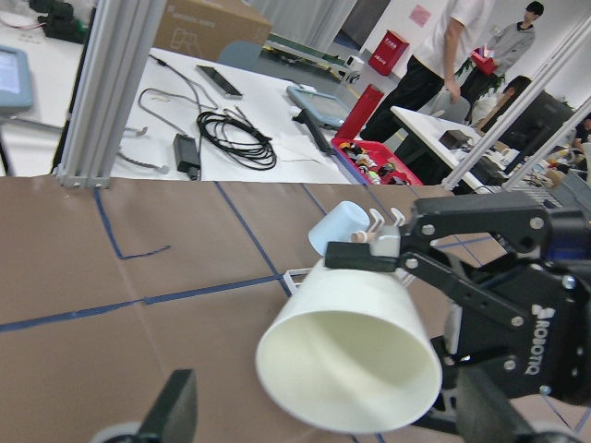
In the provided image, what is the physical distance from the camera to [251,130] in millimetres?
1202

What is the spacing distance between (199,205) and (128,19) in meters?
0.333

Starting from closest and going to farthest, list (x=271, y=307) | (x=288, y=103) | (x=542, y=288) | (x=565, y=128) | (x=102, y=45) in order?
(x=542, y=288)
(x=102, y=45)
(x=271, y=307)
(x=288, y=103)
(x=565, y=128)

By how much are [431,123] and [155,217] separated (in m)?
2.065

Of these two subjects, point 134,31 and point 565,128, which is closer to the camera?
point 134,31

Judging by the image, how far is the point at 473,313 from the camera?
0.225 m

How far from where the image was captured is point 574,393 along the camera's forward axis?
0.214m

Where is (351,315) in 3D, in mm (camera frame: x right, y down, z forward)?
(29, 51, 236)

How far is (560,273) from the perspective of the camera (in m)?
0.216

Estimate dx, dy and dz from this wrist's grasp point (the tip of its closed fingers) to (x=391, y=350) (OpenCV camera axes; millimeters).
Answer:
(38, 10, 68)

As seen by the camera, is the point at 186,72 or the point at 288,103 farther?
the point at 288,103

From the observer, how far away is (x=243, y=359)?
57.1 centimetres

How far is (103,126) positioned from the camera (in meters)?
0.573

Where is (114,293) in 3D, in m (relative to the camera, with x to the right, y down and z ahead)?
(-0.232, 0.089, 0.542)

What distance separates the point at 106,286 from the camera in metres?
0.544

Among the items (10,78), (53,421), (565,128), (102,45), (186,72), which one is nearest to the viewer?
(53,421)

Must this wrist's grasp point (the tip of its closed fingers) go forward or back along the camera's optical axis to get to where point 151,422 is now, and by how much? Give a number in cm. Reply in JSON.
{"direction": "back", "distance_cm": 4.9}

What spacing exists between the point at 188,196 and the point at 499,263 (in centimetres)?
60.9

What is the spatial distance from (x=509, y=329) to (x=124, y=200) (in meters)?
0.591

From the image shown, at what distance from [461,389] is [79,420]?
1.355 ft

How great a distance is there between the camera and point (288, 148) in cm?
126.7

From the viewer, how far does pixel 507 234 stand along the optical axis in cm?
21.6

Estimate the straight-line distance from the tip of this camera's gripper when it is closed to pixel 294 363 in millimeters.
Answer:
76

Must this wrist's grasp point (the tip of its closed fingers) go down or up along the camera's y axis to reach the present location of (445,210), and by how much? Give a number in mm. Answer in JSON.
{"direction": "up", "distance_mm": 64}

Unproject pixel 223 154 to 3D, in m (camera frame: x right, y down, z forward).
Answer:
(-0.183, -0.170, 1.061)

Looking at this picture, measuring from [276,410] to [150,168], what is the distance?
1.816 ft
